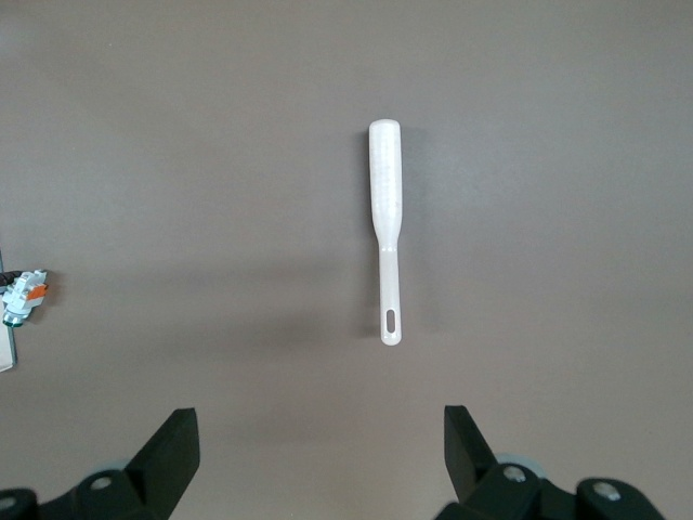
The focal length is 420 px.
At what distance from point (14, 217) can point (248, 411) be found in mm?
430

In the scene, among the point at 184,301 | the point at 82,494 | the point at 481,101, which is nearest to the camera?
the point at 82,494

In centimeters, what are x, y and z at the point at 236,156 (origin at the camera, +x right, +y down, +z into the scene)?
(-15.2, -14.2, 56.5)

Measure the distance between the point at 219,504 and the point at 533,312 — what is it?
53.8 cm

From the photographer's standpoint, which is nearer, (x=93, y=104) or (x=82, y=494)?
(x=82, y=494)

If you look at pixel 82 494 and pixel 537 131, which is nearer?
pixel 82 494

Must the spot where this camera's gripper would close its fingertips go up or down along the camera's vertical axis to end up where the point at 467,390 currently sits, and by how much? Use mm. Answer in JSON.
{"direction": "down", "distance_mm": 122}

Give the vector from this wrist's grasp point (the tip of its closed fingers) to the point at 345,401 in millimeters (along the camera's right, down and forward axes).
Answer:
(6, 139, 433)

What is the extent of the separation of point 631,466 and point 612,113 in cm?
49.4

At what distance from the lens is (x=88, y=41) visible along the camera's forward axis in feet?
1.811

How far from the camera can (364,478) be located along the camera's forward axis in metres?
0.609

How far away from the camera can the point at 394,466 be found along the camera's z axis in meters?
0.605

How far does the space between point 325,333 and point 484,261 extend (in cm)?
24.0

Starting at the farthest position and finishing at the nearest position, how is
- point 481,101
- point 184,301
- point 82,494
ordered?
point 184,301
point 481,101
point 82,494

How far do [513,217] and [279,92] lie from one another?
0.353 m

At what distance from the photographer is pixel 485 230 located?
564mm

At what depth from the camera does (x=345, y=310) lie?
1.914 feet

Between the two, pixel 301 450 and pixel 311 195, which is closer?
pixel 311 195

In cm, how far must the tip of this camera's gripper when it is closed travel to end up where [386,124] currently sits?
42.0

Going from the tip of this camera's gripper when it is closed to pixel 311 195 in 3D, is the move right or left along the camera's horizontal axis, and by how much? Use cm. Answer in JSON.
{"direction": "left", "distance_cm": 4.1}

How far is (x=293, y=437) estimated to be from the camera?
606 mm

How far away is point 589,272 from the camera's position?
0.565 m

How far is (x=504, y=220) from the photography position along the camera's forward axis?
562 millimetres

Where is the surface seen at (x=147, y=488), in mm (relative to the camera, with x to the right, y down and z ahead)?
(-56, 63, 115)

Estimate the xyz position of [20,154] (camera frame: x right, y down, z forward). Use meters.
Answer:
(-0.456, -0.149, 0.574)

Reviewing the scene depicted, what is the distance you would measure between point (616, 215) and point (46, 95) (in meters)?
0.786

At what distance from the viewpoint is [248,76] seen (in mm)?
552
